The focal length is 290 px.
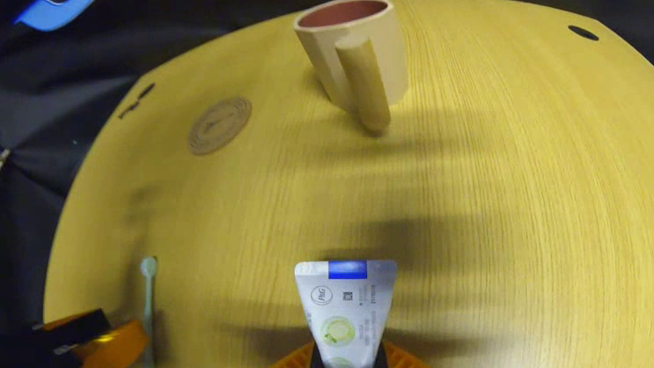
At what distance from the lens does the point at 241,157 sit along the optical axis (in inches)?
11.30

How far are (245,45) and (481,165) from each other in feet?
1.560

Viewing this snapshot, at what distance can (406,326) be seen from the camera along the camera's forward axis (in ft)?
0.496

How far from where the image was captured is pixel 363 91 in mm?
182

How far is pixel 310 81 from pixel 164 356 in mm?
377

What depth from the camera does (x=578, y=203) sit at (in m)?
0.150

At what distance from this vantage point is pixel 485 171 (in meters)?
0.190

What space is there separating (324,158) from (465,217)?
13.0cm

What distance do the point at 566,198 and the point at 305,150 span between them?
0.742ft

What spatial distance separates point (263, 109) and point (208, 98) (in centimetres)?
13.7

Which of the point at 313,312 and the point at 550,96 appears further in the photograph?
the point at 550,96

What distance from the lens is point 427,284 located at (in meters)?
0.161

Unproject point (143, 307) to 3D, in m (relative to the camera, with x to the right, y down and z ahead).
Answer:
(-0.209, 0.144, 0.236)

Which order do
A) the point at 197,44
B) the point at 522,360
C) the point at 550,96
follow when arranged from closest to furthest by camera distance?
the point at 522,360, the point at 550,96, the point at 197,44

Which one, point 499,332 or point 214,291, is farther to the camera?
point 214,291

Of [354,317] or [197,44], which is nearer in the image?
[354,317]

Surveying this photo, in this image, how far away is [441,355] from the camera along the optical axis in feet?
0.436

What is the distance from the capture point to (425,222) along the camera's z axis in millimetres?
185

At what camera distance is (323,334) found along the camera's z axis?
0.112 m

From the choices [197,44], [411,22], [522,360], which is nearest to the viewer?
[522,360]

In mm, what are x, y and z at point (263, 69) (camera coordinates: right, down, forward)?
(-93, -191, 376)

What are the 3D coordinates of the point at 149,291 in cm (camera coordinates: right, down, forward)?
(-19.1, 11.9, 23.4)

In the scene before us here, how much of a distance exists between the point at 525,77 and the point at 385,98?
0.183 metres
